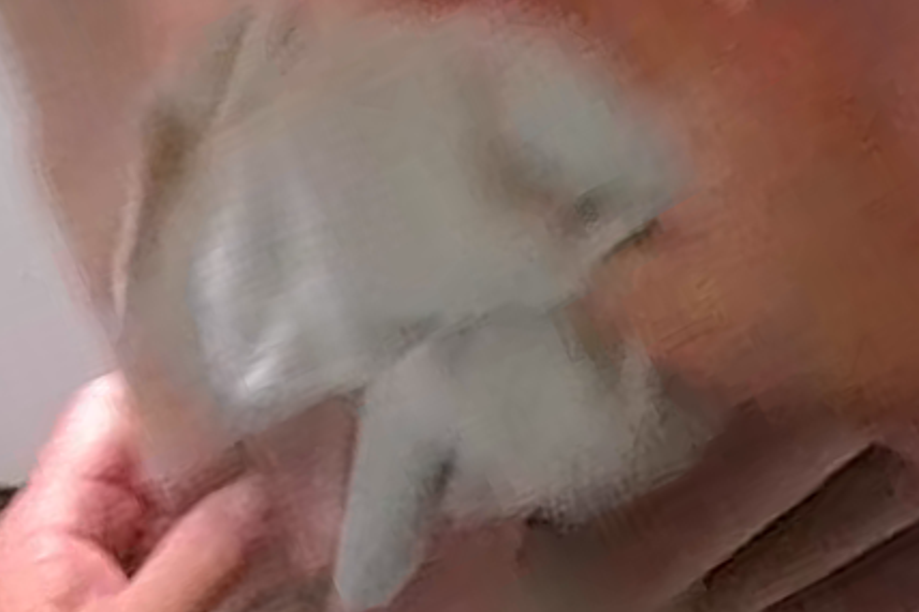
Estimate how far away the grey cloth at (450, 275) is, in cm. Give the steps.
Edges: (359, 11), (359, 611)
True size ≈ 12.7 cm
Size in pixels = 611 - 11 = 600 px
Focal length ≈ 1390 px
Distance = focal length × true size / size in pixels = 1390 × 12.7 / 600 = 29.4 cm
